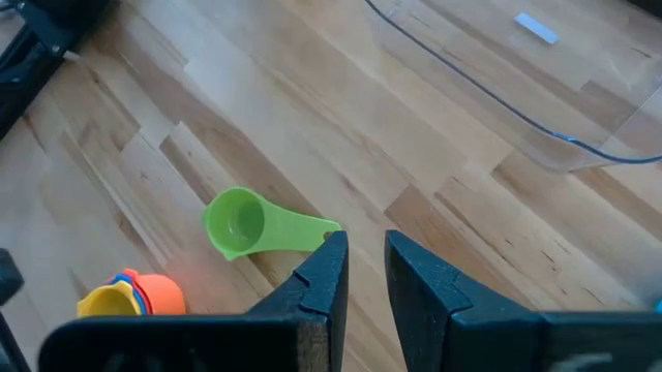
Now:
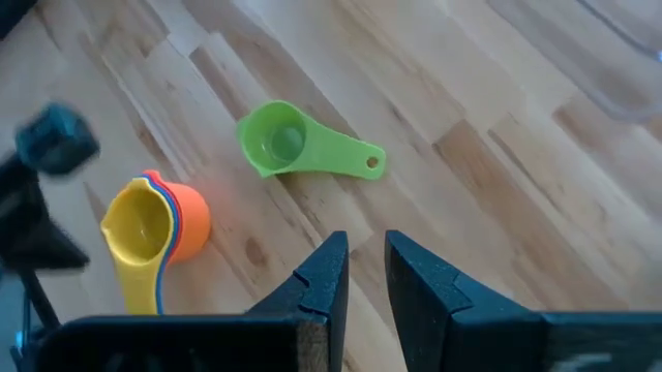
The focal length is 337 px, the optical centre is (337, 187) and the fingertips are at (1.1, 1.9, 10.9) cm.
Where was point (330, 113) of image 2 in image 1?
[289, 190]
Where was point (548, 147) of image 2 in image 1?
[492, 203]
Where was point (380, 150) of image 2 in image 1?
[334, 224]
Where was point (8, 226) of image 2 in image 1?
out of view
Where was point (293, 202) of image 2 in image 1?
[262, 277]
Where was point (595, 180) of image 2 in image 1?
[539, 230]
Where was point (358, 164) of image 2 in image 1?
[315, 239]
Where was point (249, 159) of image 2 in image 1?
[215, 244]
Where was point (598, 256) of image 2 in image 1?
[552, 304]
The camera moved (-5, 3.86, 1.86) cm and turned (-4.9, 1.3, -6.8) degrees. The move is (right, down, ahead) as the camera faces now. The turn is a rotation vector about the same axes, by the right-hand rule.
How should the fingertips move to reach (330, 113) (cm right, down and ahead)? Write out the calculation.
Same point in image 1: (289, 190)
Lens distortion: small
With the camera's turn undone = (289, 190) rotated by (4.9, -1.3, 6.8) degrees = (283, 155)
Shift in x = 283 − 330 = -47 px
Pixels from centre = 283 − 337 = -54 px
Depth = (focal length × move right − pixels from centre × move ahead) ÷ shift = (337 × (-5) − (-54) × 1.86) ÷ (-47) = (-1685 − (-100.44)) ÷ (-47) = -1584.56 ÷ (-47) = 33.7 cm
Right of the camera = (x − centre x) × depth ÷ focal length = (330 − 337) × 33.7 ÷ 337 = -0.7 cm
Down from the camera = (y − centre y) × depth ÷ focal length = (113 − 187) × 33.7 ÷ 337 = -7.4 cm
Offset = (right, down, depth) − fingertips = (-0.7, -7.4, 33.7) − (1.1, 1.9, 10.9) = (-1.8, -9.3, 22.8) cm
Between the fingers? no
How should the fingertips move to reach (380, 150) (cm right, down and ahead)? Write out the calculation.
Same point in image 1: (334, 224)
Lens distortion: small
With the camera's turn undone = (334, 224) rotated by (4.9, -1.3, 6.8) degrees = (324, 194)
Shift in x = 324 − 380 = -56 px
Pixels from centre = 324 − 337 = -13 px
Depth = (focal length × move right − pixels from centre × move ahead) ÷ shift = (337 × (-5) − (-13) × 1.86) ÷ (-56) = (-1685 − (-24.18)) ÷ (-56) = -1660.82 ÷ (-56) = 29.7 cm
Right of the camera = (x − centre x) × depth ÷ focal length = (380 − 337) × 29.7 ÷ 337 = 3.8 cm
Down from the camera = (y − centre y) × depth ÷ focal length = (150 − 187) × 29.7 ÷ 337 = -3.3 cm
Offset = (right, down, depth) − fingertips = (3.8, -3.3, 29.7) − (1.1, 1.9, 10.9) = (2.7, -5.2, 18.8) cm
Between the fingers? no
